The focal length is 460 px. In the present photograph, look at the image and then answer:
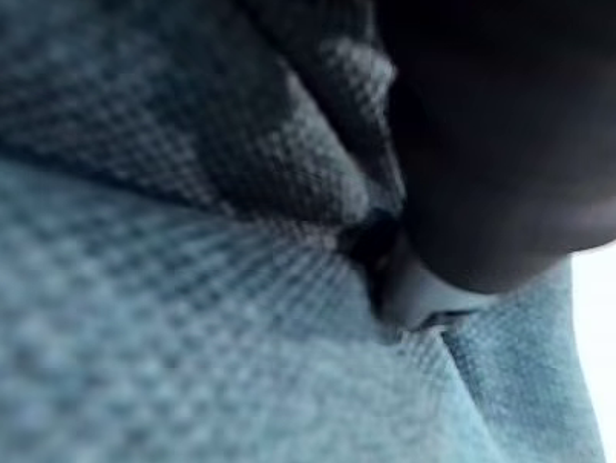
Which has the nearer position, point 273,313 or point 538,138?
point 538,138

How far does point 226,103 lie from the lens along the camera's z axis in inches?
3.20

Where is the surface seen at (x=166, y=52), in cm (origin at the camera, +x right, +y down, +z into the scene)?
(-2.0, -2.6, 7.5)

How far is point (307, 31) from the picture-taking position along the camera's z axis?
0.266 ft

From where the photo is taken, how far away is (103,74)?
2.80 inches

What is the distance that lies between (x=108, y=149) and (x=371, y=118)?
4.7cm

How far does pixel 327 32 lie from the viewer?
3.18 inches

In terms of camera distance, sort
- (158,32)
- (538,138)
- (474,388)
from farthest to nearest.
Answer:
(474,388) → (158,32) → (538,138)

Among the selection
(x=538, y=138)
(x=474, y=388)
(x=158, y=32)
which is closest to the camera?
(x=538, y=138)

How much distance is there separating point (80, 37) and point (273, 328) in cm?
4.7

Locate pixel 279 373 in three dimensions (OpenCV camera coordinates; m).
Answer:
(-0.004, 0.021, 0.068)

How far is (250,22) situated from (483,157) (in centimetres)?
4.5

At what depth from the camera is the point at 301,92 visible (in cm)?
8.9

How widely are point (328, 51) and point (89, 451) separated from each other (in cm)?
6.8

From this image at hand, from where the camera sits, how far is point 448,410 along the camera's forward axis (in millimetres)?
96

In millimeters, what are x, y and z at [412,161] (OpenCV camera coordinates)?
(16, -11, 70)

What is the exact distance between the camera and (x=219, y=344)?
0.208 ft

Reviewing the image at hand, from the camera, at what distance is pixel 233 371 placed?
0.063 meters

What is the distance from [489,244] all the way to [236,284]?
0.040 metres

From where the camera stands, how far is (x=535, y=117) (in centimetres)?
5.2

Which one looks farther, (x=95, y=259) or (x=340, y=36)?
(x=340, y=36)

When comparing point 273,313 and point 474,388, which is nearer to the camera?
point 273,313
